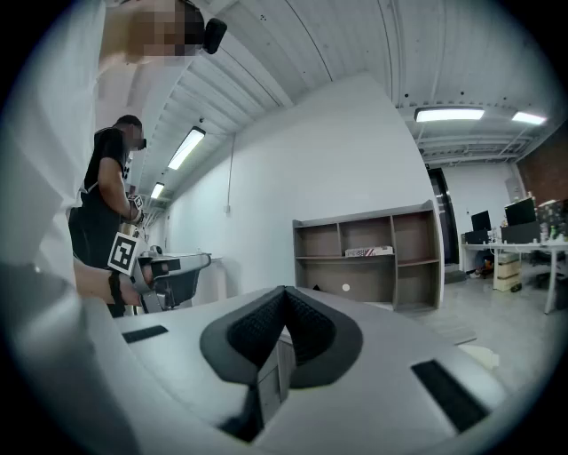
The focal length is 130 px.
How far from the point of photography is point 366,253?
0.623m

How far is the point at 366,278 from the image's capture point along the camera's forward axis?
2.363ft

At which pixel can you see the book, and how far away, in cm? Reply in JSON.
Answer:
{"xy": [370, 252], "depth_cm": 61.2}

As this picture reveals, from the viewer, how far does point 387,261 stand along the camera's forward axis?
66.7cm

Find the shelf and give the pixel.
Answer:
[366,219]

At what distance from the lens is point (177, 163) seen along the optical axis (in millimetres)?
1536

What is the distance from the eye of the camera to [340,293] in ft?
2.587

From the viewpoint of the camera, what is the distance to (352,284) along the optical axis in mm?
756
